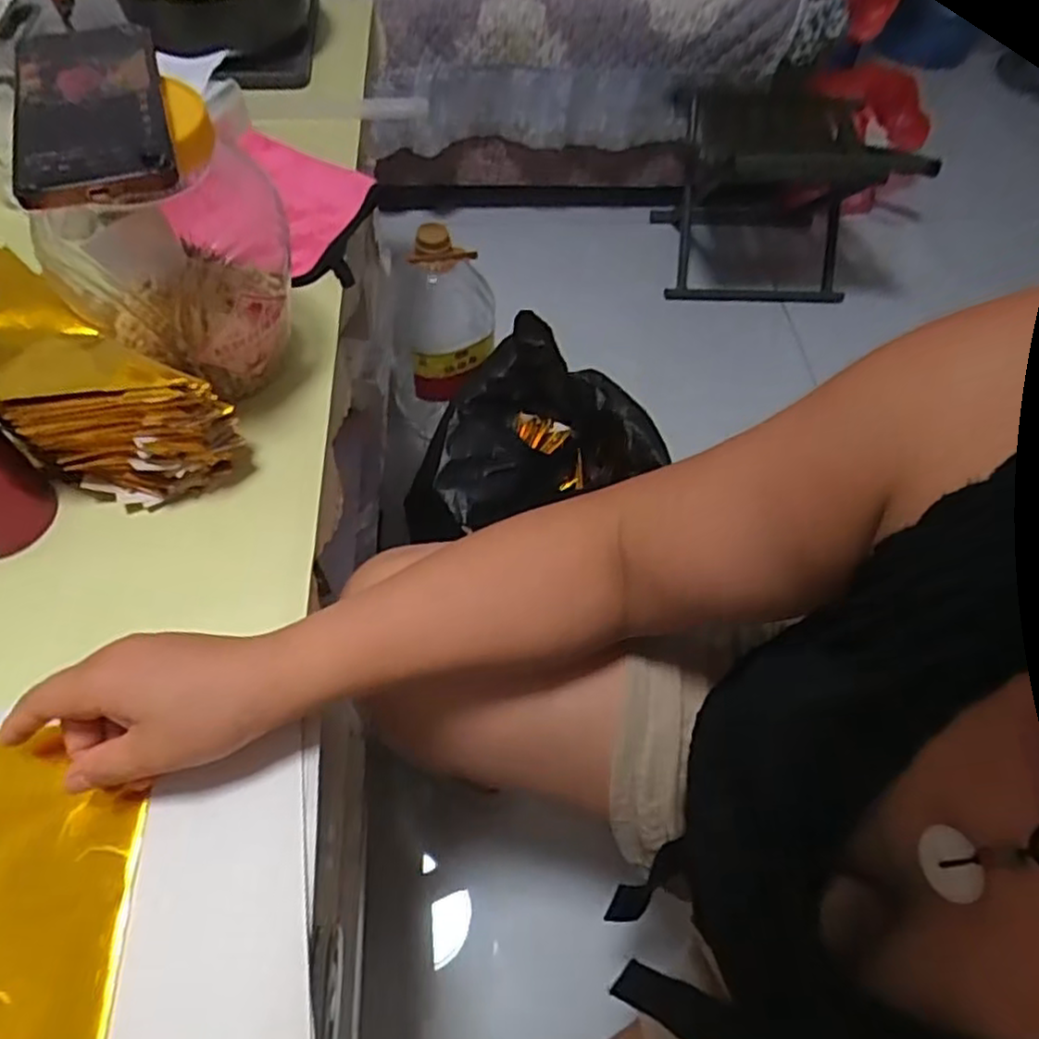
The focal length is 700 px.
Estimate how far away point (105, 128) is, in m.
0.37
